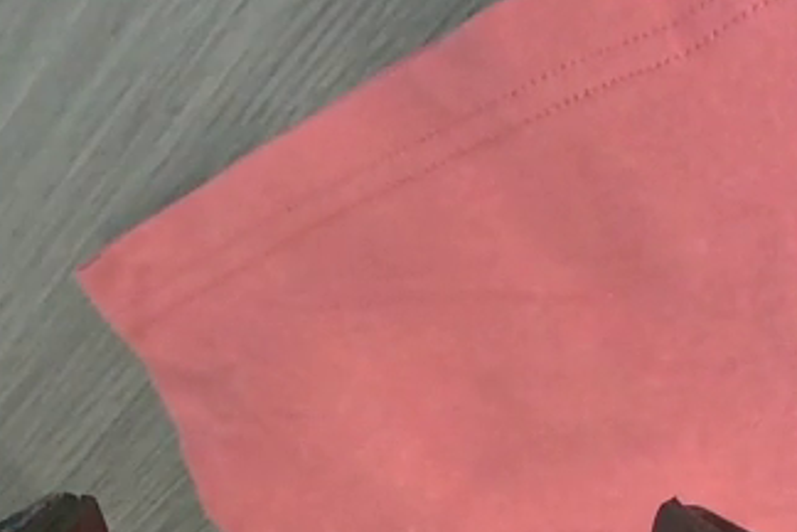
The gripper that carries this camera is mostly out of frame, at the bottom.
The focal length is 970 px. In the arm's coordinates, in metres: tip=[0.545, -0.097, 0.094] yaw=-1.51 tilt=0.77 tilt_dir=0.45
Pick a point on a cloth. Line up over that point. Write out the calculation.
Cloth: at (736, 227)
Where the gripper would land: (491, 436)
Gap right in the picture ~ 0.049 m
Gap up in the picture ~ 0.045 m
Picture right, in the arm's axes = (cos(yaw), sin(yaw)) = (cos(-1.51), sin(-1.51)) = (0.061, -0.998)
Picture up, in the arm's axes = (-sin(yaw), cos(yaw)) = (0.998, 0.061)
Move = gap right * picture right + gap up * picture up = 0.049 * (0.061, -0.998) + 0.045 * (0.998, 0.061) = (0.048, -0.046) m
Goal = tip + move = (0.545, -0.097) + (0.048, -0.046) = (0.593, -0.143) m
Length of the move = sqrt(0.048**2 + (-0.046)**2) = 0.066 m
Already lined up (within 0.02 m)? 0.066 >= 0.02, so no
